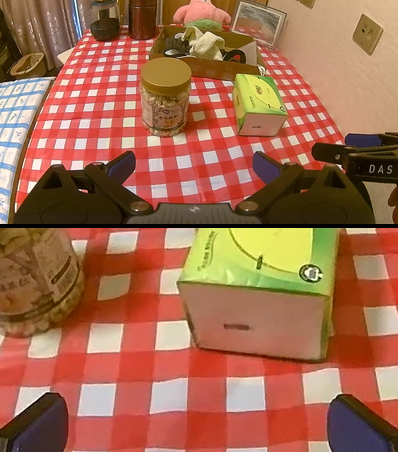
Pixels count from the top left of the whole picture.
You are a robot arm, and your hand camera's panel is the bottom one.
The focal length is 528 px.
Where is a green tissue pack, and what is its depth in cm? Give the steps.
Position in the image: (263, 255)
Opposite edges: (189, 253), (335, 265)
Apparent span = sqrt((335 - 189)^2 + (265 - 253)^2) = 146 px
Actual span: about 9.7 cm
Depth = focal length * actual span / apparent span = 528 * 9.7 / 146 = 35.1 cm
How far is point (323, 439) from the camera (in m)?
0.332
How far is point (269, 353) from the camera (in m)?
0.377
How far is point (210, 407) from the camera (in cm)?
36.1
